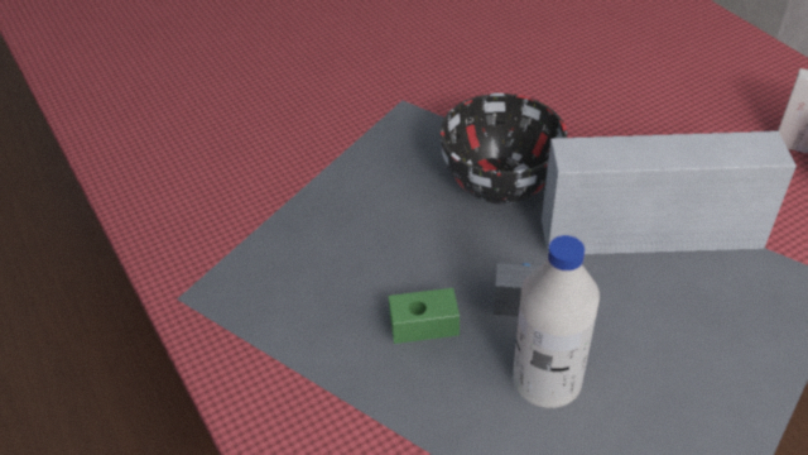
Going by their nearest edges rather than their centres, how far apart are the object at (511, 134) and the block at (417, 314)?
14.1 centimetres

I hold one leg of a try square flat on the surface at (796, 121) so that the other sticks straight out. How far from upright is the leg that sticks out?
90 deg

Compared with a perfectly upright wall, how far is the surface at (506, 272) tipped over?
90 deg

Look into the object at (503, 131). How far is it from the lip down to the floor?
7.5 centimetres

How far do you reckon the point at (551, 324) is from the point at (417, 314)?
19.7 centimetres

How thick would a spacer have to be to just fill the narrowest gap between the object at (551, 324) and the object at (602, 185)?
13.3 centimetres

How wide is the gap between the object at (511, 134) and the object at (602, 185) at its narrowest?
1.0 centimetres

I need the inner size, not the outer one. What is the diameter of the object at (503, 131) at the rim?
14.1 centimetres

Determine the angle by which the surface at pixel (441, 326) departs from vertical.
0 deg

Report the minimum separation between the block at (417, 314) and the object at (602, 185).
13.3 centimetres

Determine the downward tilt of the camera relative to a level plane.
45 deg

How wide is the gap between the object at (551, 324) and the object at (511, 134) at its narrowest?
18.7 centimetres

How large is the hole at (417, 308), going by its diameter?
1.9 centimetres

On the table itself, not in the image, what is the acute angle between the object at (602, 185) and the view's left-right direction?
1 deg

